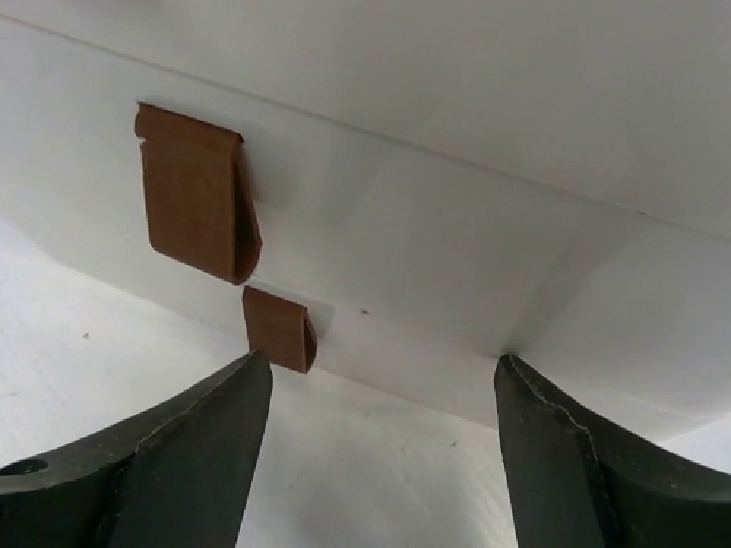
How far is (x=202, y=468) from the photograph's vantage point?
10.3cm

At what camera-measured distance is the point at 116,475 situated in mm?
75

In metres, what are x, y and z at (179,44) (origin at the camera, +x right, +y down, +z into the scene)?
(-0.031, -0.038, 0.099)

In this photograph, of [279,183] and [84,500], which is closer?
[84,500]

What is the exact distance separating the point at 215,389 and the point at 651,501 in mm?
84

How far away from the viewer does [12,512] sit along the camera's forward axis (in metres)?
0.054

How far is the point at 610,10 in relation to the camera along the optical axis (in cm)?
6.6

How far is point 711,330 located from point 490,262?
4.5cm

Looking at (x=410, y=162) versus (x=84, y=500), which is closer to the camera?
(x=84, y=500)

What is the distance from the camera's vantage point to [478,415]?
0.201m

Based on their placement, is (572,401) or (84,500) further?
(572,401)

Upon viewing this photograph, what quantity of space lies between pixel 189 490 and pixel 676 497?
76 mm

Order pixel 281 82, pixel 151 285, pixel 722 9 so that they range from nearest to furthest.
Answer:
1. pixel 722 9
2. pixel 281 82
3. pixel 151 285

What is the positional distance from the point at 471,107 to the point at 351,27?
2.0 cm

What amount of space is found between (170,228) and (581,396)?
11.3 cm

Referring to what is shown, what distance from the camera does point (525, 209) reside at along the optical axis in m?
0.099

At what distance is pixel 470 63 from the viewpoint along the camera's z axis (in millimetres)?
79

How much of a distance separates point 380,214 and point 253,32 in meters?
0.041

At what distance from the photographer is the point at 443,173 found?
3.91 inches

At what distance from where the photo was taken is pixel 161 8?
0.094 meters

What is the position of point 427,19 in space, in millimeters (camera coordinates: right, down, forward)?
(8, -33, 77)

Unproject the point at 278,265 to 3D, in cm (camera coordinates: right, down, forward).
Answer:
(-2.3, -0.2, 15.5)

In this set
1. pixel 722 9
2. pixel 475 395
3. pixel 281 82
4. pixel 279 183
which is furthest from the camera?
pixel 475 395
